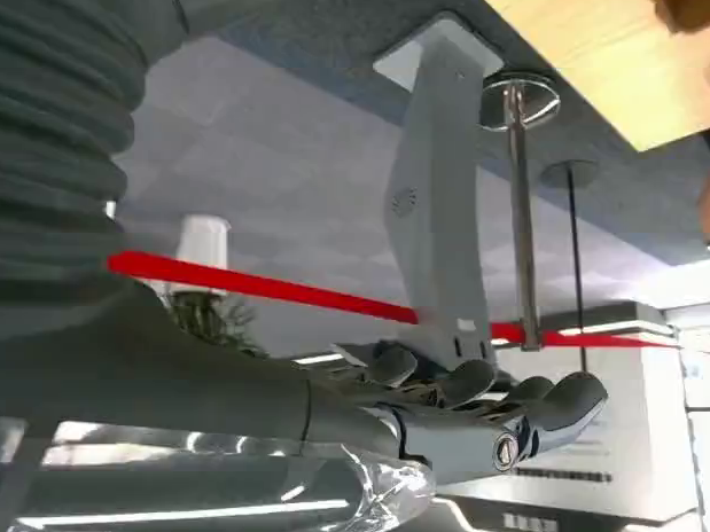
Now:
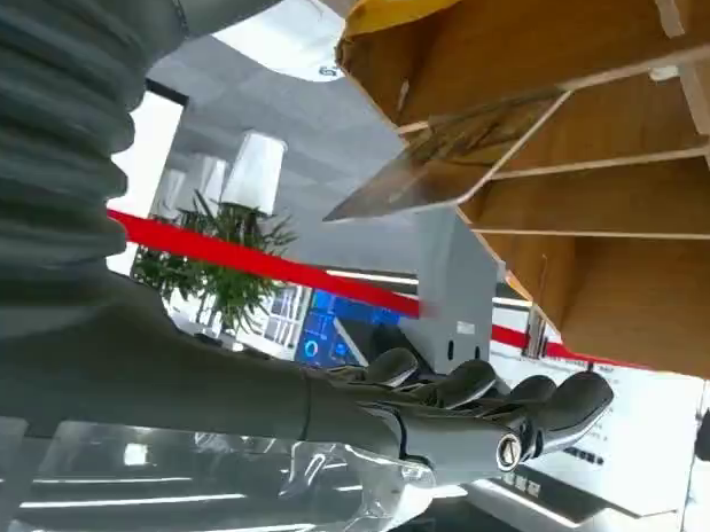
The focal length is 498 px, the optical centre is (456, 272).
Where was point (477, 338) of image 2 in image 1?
[480, 334]
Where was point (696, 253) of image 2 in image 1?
out of view
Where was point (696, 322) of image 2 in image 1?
out of view
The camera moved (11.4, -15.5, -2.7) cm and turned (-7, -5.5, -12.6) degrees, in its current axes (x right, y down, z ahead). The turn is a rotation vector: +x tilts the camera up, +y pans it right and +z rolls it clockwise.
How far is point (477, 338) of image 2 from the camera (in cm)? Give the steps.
In image 1: (480, 334)
Lens distortion: small
With the camera's turn undone = (480, 334) rotated by (7, 5.5, 12.6) degrees = (520, 283)
Parallax in y = 283 - 338 = -55 px
Pixels from centre = 283 - 272 = 11 px
Depth = (focal length · move down - pixels from centre · move ahead) / parallax = (498 · (-15.5) - 11 · (-2.7)) / (-55) = (-7719 - (-29.7)) / (-55) = -7689.3 / (-55) = 139.8 cm
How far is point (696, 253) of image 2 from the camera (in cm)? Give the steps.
In image 1: out of view, so can't triangulate
Estimated depth ≈ 21.8 cm
